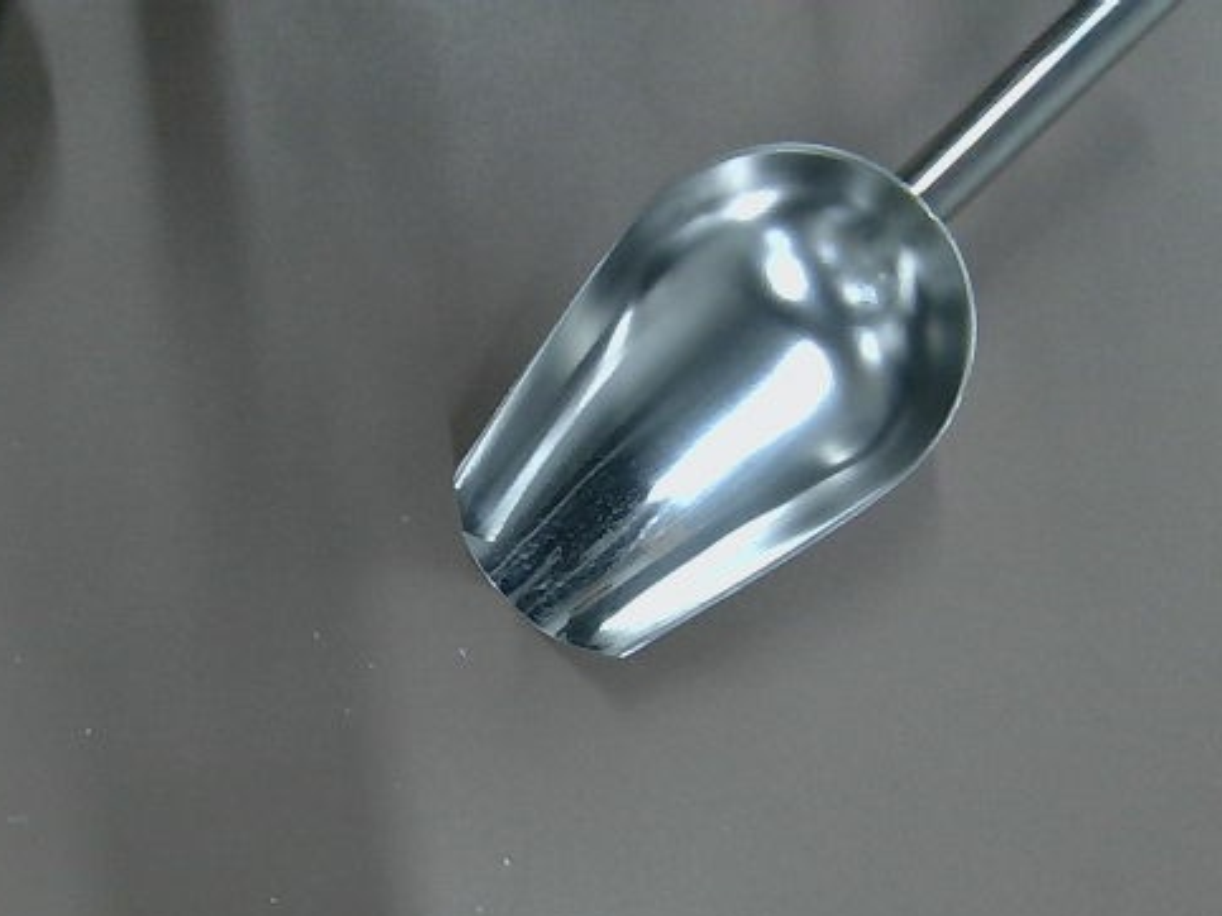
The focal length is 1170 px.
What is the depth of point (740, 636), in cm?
34.1
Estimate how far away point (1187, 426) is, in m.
0.333
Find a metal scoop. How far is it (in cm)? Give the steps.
Location: (752, 368)
Opposite edges: (690, 174), (957, 396)
Apparent span = sqrt((957 - 690)^2 + (396 - 174)^2) = 347 px
Actual span ≈ 8.9 cm
Depth = focal length * actual span / apparent span = 1170 * 8.9 / 347 = 30.0 cm
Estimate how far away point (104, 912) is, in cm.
35.2
